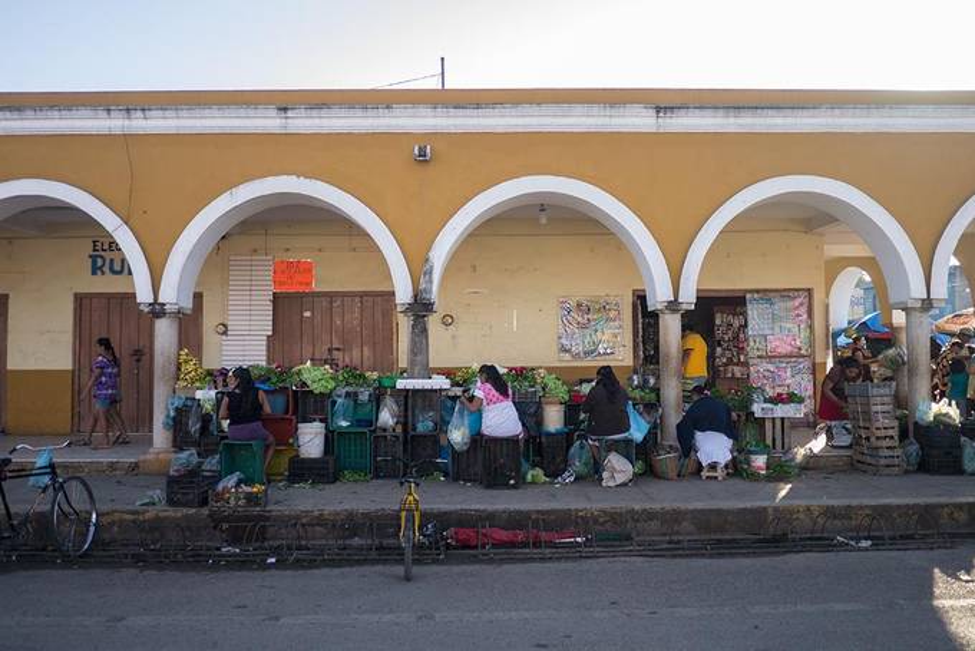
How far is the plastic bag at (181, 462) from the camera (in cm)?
821.9
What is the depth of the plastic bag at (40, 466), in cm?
727.3
